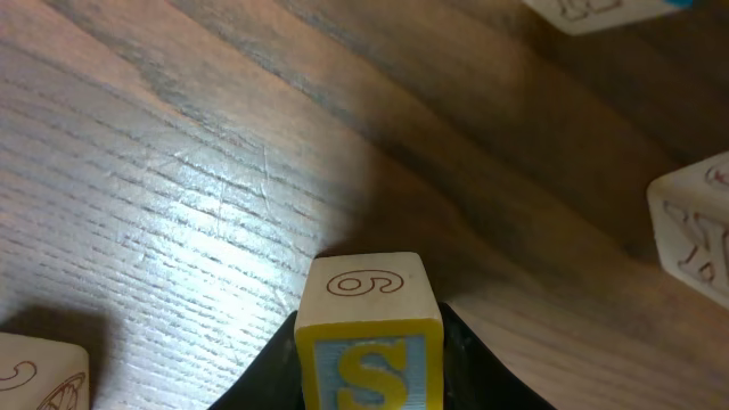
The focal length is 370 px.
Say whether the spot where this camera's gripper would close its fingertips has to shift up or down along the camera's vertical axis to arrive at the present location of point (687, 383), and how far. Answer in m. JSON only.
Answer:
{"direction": "down", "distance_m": 0.022}

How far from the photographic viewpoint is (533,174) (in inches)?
3.72

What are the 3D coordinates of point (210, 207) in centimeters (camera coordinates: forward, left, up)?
(9.7, 4.0, -0.1)

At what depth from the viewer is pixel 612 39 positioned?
0.085 meters

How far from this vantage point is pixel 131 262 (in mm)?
102

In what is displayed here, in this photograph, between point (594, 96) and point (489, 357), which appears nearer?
point (489, 357)

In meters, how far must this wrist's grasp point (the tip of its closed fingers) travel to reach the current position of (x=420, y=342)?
0.024

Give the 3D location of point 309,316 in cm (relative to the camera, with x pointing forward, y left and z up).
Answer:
(7.8, 1.1, -2.4)

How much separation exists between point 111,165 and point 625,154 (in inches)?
5.17

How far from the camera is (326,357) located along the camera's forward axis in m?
0.076

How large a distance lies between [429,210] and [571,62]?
0.159 ft

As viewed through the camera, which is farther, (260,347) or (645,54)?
(260,347)

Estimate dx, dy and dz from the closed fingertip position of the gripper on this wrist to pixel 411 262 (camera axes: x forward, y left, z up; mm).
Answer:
(1, -13, 19)

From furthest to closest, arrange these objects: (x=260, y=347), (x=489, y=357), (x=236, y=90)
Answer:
(x=260, y=347) → (x=236, y=90) → (x=489, y=357)

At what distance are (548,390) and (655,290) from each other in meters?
0.044

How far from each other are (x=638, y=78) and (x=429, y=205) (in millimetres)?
58

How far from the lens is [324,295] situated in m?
0.084

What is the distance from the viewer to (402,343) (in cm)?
7.5

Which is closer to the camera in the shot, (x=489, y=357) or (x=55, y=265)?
(x=489, y=357)

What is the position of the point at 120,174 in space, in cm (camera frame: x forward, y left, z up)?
(9.5, 6.2, 0.7)

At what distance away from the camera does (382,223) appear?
0.324ft

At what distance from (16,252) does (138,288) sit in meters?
0.034

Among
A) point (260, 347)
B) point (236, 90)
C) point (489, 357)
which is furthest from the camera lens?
point (260, 347)

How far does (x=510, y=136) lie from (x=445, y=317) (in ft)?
0.154

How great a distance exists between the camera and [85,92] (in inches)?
3.48

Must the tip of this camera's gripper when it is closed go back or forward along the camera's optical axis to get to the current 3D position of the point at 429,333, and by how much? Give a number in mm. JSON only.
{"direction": "back", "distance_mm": 20}

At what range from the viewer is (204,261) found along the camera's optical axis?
0.336 feet
